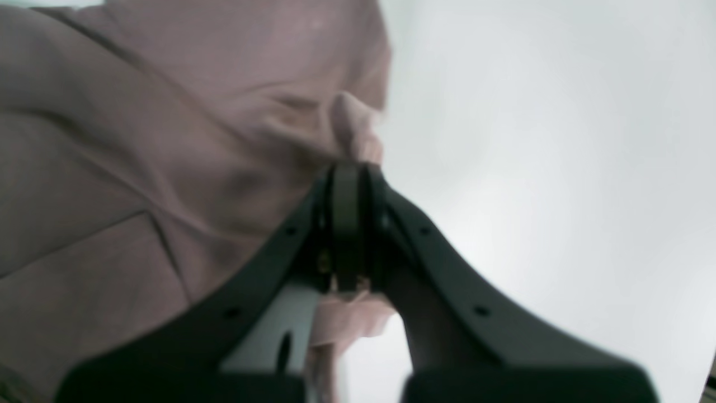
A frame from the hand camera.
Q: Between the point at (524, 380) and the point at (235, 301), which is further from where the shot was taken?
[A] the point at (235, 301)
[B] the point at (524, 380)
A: A
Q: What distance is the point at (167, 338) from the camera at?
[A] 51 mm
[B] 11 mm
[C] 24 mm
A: A
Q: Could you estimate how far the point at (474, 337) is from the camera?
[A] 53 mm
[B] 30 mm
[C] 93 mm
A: A
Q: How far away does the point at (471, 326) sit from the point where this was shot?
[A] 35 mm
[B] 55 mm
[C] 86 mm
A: B
